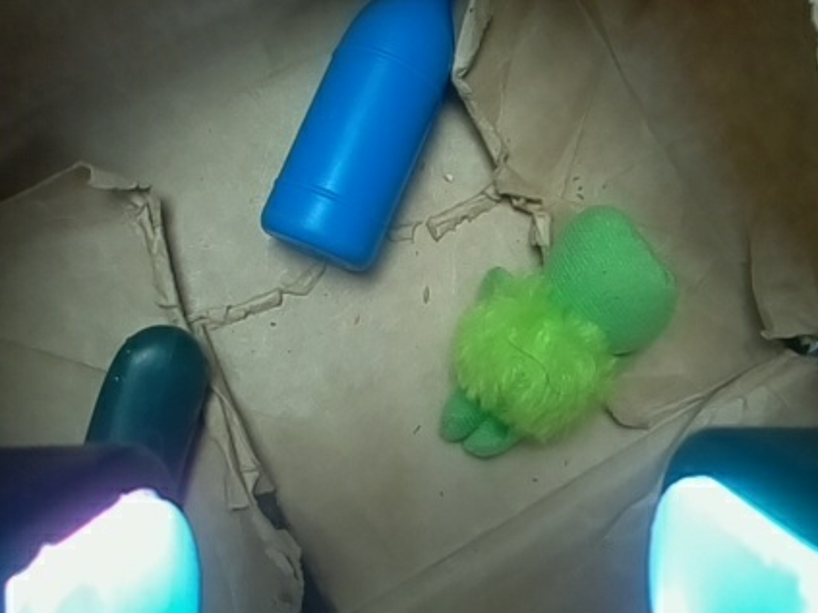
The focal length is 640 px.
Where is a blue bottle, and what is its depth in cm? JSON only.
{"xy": [368, 116], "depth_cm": 17.1}
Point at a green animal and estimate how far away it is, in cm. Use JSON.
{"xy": [559, 335], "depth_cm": 16.1}
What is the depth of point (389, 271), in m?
0.194
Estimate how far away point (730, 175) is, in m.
0.196
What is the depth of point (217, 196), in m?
0.192
